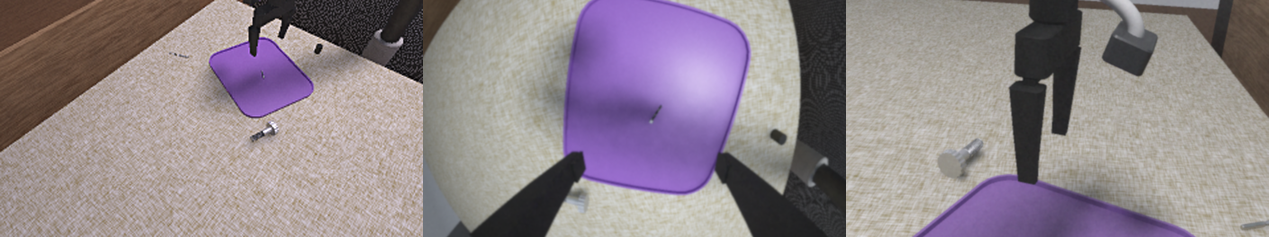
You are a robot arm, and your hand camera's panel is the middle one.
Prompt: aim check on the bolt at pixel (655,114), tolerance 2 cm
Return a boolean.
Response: true

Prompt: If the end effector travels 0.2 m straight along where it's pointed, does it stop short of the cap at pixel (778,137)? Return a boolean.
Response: false

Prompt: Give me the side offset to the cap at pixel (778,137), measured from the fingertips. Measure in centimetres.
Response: 21.5 cm to the right

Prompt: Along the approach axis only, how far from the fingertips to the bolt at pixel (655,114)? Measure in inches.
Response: 4.6 in

